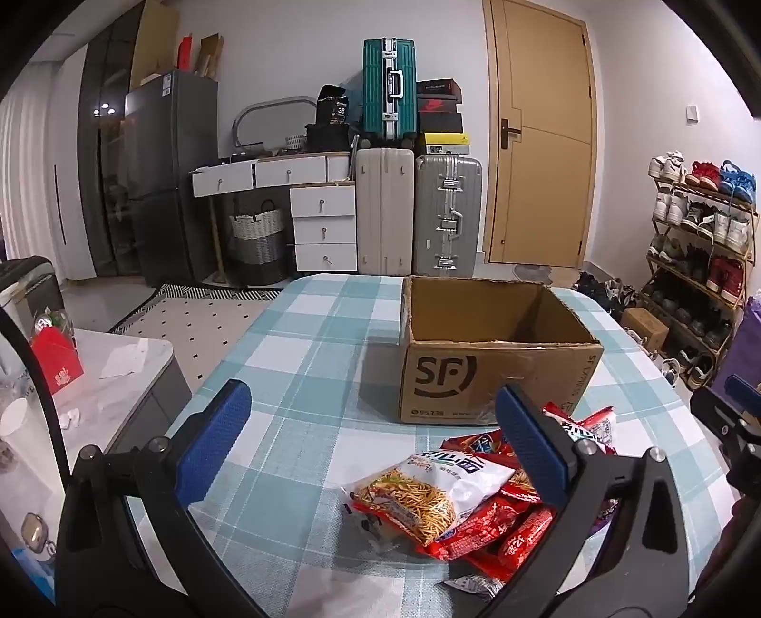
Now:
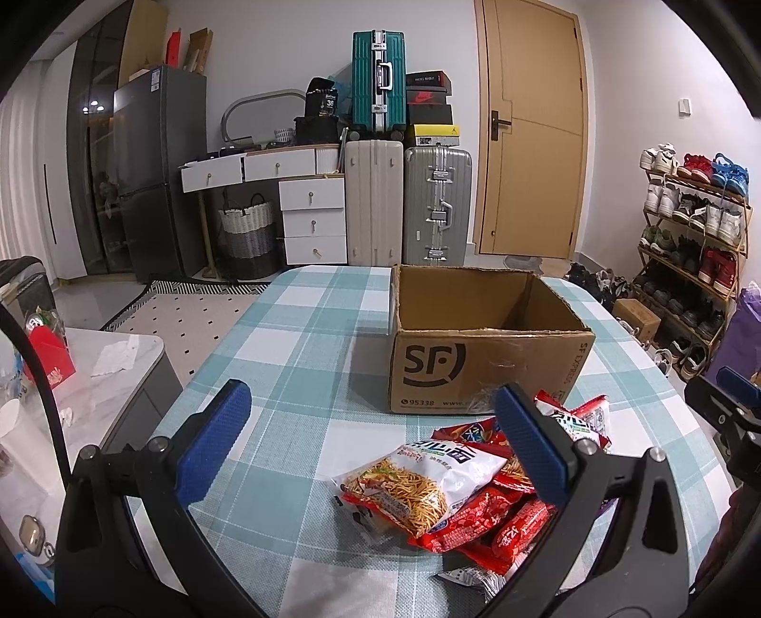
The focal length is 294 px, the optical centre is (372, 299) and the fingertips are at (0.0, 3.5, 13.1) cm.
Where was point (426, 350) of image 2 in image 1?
[438, 361]
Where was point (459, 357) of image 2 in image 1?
[469, 369]
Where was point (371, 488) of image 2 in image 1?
[381, 497]
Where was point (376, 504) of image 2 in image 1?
[385, 512]
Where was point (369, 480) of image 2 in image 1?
[379, 489]
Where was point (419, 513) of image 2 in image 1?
[428, 522]
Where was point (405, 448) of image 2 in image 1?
[415, 458]
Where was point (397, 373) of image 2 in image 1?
[408, 384]
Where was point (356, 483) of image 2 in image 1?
[365, 492]
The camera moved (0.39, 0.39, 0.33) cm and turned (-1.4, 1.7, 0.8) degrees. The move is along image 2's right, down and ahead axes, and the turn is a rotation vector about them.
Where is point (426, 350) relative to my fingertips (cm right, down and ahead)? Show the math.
Same point in image 1: (438, 361)
Lens distortion: small
With the camera's turn undone = (438, 361) rotated by (1.4, -1.7, -0.8) degrees = (429, 352)
Disparity in x = 429 - 426 = 3 px, too small to triangulate
Depth ~ 27.9 cm
Right of the camera = (x - centre x) * depth / focal length = (426 - 372) * 27.9 / 294 = 5.1 cm
Down from the camera = (y - centre y) * depth / focal length = (350 - 299) * 27.9 / 294 = 4.8 cm
Offset = (right, down, depth) - fingertips = (5.1, 4.8, 27.9) - (0.0, 3.5, 13.1) = (5.1, 1.3, 14.8) cm
Between the fingers? no
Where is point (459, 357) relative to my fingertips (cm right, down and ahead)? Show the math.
Same point in image 1: (469, 369)
Lens distortion: small
With the camera's turn undone = (469, 369) rotated by (1.4, -1.7, -0.8) degrees = (460, 360)
Disparity in y = 360 - 357 = 3 px, too small to triangulate
Depth ~ 27.9 cm
Right of the camera ~ 8.6 cm
Down from the camera ~ 5.8 cm
Offset = (right, down, depth) - fingertips = (8.6, 5.8, 27.9) - (0.0, 3.5, 13.1) = (8.6, 2.3, 14.8) cm
Between the fingers? no
